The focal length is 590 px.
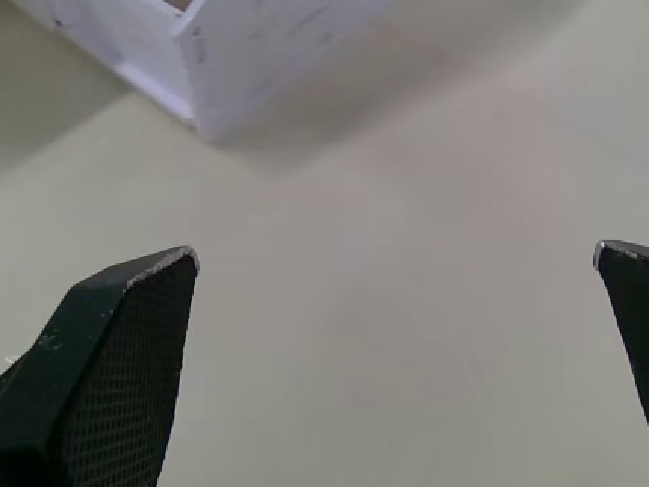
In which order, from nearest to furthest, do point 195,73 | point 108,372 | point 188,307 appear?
point 108,372, point 188,307, point 195,73

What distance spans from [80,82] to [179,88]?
0.236 feet

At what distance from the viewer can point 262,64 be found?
28.3cm

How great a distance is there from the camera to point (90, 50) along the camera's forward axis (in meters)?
0.317

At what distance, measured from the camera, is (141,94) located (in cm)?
30.9

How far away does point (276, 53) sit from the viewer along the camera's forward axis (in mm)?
285

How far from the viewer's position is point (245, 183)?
10.92 inches

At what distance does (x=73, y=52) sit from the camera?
1.074ft

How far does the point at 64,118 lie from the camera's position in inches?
11.83

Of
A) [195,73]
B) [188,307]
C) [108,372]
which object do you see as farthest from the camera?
[195,73]

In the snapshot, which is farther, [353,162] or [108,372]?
[353,162]

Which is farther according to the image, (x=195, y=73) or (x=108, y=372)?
(x=195, y=73)

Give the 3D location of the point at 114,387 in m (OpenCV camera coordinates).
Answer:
(-0.024, 0.016, 0.069)

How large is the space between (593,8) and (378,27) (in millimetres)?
131

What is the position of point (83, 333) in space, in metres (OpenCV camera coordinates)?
(-0.027, 0.010, 0.068)

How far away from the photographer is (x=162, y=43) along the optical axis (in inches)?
10.14

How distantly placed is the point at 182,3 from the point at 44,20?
11.0 centimetres

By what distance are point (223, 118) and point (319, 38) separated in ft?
0.227

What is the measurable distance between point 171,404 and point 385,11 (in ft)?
0.992

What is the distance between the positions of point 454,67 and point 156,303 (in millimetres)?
272

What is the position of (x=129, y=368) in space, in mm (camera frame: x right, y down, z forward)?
(-23, 15, 73)

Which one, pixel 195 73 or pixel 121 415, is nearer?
pixel 121 415

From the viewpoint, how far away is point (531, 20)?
33.5 centimetres
